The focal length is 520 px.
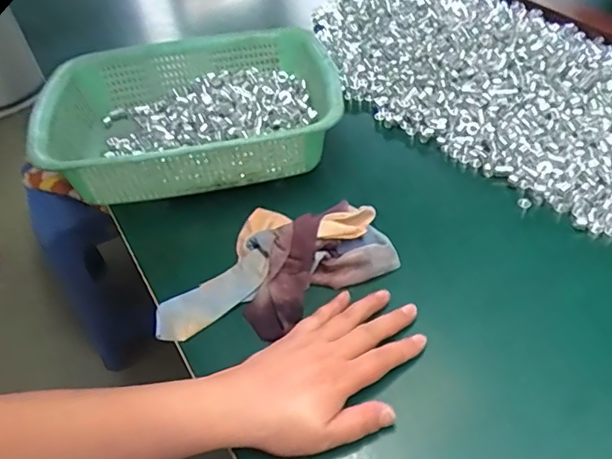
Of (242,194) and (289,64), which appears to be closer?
(242,194)

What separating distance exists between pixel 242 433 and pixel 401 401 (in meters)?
0.117

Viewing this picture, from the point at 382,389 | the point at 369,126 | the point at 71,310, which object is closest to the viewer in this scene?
the point at 382,389

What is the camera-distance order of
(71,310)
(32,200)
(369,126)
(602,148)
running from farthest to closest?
(71,310) > (32,200) > (369,126) > (602,148)

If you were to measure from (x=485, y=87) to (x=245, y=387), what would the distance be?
41.4 cm

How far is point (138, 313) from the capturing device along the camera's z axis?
1.450 metres

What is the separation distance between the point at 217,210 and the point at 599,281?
0.371 metres

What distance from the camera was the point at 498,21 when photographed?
59.9 centimetres

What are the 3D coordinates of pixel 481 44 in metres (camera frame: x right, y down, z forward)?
(0.201, -0.212, 0.588)

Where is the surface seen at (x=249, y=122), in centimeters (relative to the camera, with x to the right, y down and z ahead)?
(-6.1, -11.6, 56.3)

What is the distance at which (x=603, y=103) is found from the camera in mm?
521

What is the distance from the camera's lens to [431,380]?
38.3 centimetres

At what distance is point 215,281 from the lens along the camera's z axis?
0.464 m

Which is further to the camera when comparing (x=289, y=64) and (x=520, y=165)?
(x=289, y=64)

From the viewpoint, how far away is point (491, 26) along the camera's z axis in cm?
59.9

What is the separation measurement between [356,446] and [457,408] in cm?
7.8

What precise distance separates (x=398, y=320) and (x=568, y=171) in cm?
24.2

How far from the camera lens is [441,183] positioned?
532mm

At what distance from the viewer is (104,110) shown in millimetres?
626

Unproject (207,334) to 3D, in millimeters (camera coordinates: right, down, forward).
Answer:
(-83, 89, 440)

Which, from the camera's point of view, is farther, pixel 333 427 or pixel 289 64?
pixel 289 64

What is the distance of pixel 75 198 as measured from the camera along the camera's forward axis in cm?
105.8

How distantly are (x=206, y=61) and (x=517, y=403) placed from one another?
516mm
